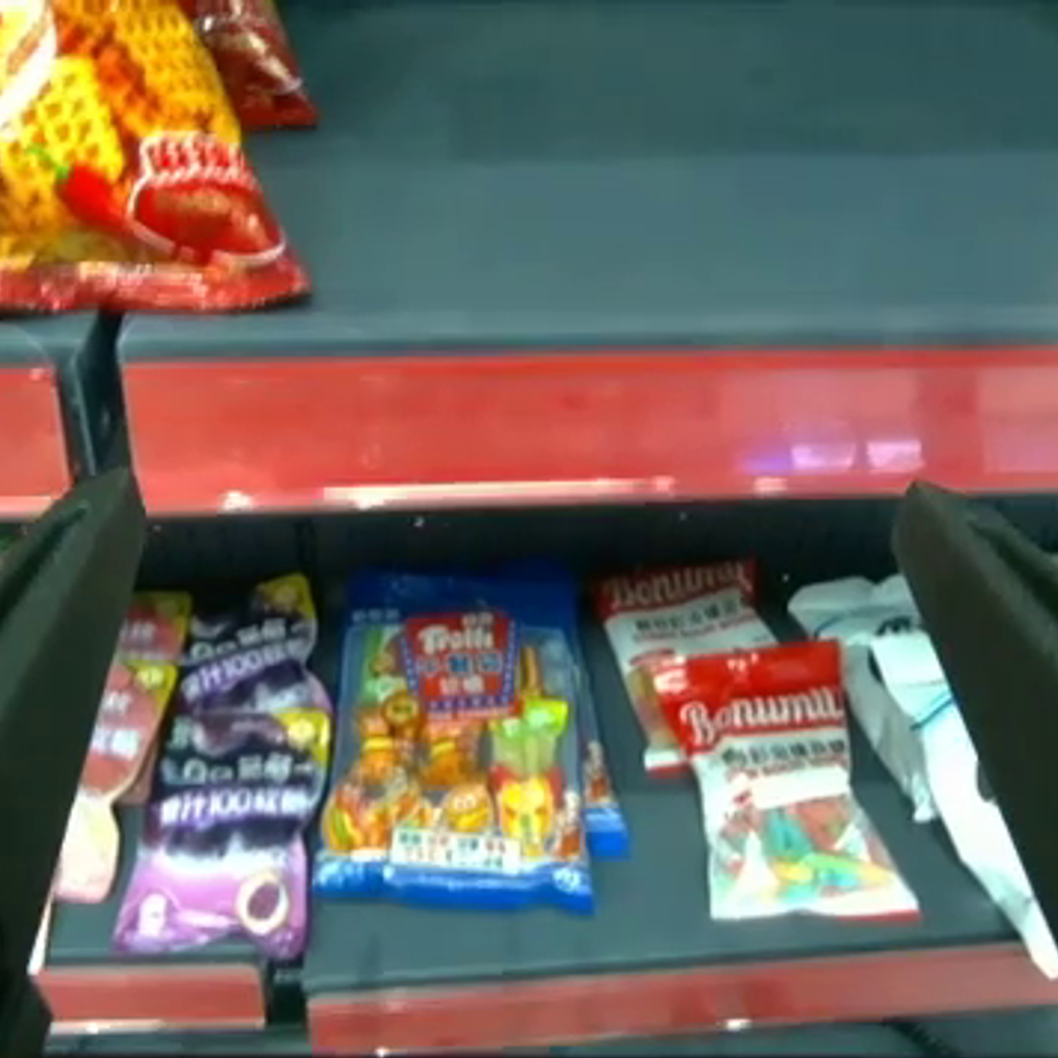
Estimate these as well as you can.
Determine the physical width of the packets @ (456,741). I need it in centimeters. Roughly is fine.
~13 centimeters
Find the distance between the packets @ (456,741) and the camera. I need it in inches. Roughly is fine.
~21 inches
